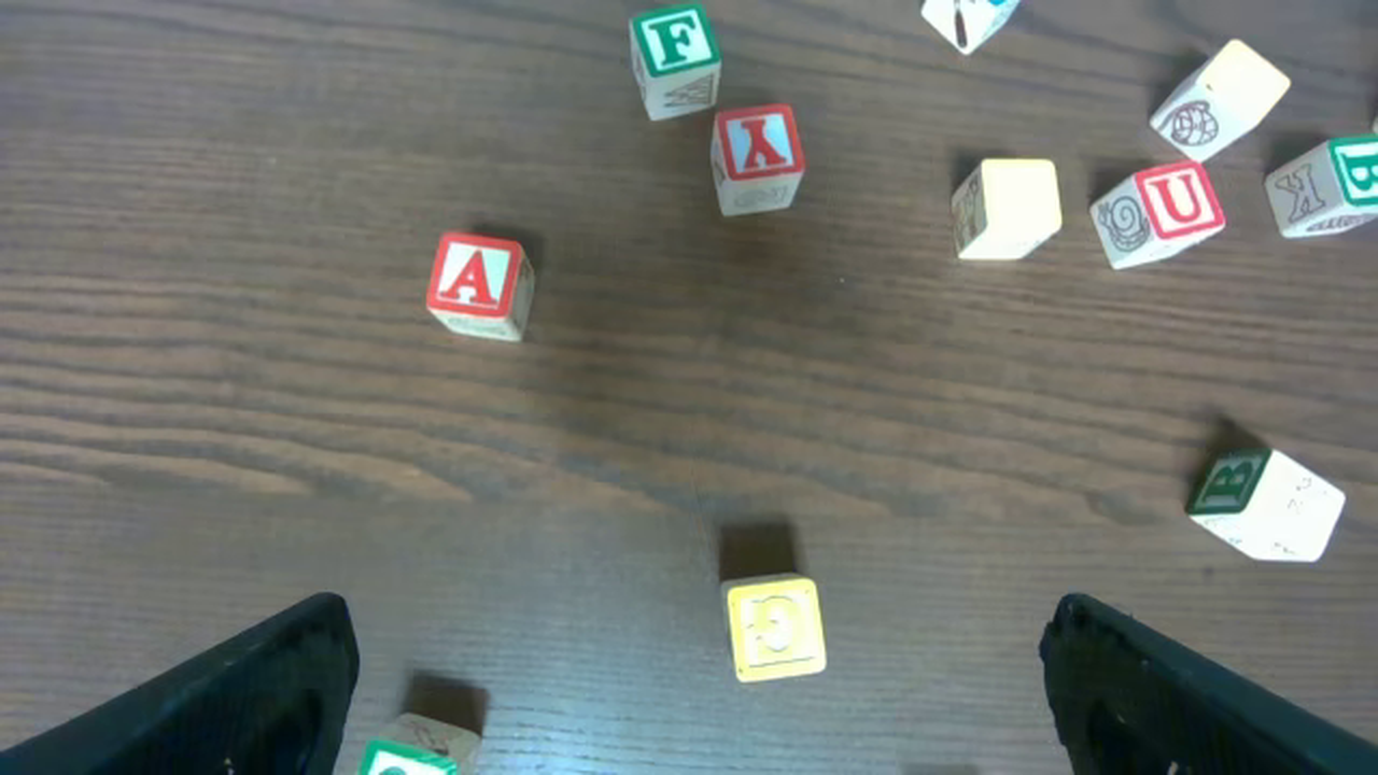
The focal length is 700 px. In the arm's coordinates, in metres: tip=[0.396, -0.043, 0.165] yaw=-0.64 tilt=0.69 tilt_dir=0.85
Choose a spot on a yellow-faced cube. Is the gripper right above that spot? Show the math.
Yellow-faced cube: pixel (771, 603)
Spot straight below the gripper: (658, 583)
Gap right in the picture ≈ 0.037 m
Gap up in the picture ≈ -0.005 m
Picture right, in the arm's axes = (cos(yaw), sin(yaw)) = (cos(-0.64), sin(-0.64)) = (0.802, -0.597)
Picture up, in the arm's axes = (-sin(yaw), cos(yaw)) = (0.597, 0.802)
Move = gap right · picture right + gap up · picture up = 0.037 · (0.802, -0.597) + (-0.005) · (0.597, 0.802) = (0.027, -0.026) m
New position = tip + move = (0.396, -0.043) + (0.027, -0.026) = (0.423, -0.069) m
Distance to move = √(0.027² + (-0.026)²) = 0.037 m
Lined up (within 0.02 m)? 0.037 ≥ 0.02, so no
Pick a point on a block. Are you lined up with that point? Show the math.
Block: pixel (1228, 95)
Spot straight below the gripper: (658, 583)
Gap right in the picture ≈ 0.226 m
Gap up in the picture ≈ 0.194 m
Picture right, in the arm's axes = (cos(yaw), sin(yaw)) = (cos(-0.64), sin(-0.64)) = (0.802, -0.597)
Picture up, in the arm's axes = (-sin(yaw), cos(yaw)) = (0.597, 0.802)
Move = gap right · picture right + gap up · picture up = 0.226 · (0.802, -0.597) + 0.194 · (0.597, 0.802) = (0.297, 0.021) m
New position = tip + move = (0.396, -0.043) + (0.297, 0.021) = (0.693, -0.022) m
Distance to move = √(0.297² + 0.021²) = 0.298 m
Lined up (within 0.02 m)? 0.298 ≥ 0.02, so no
